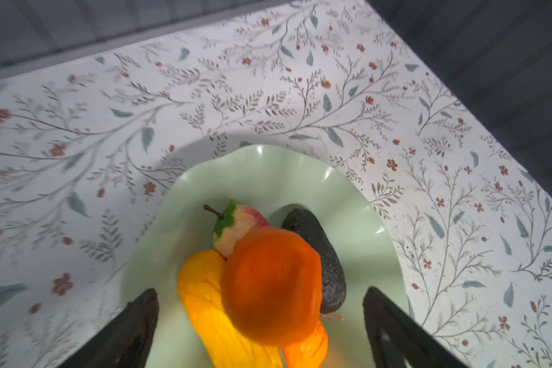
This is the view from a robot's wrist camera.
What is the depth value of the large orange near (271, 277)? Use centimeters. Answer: about 12.8cm
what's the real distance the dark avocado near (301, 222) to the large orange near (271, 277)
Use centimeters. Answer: about 9.3cm
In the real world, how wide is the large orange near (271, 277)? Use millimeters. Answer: about 63mm
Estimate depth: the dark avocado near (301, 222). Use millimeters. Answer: about 213mm
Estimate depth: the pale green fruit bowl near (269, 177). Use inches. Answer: about 8.5in
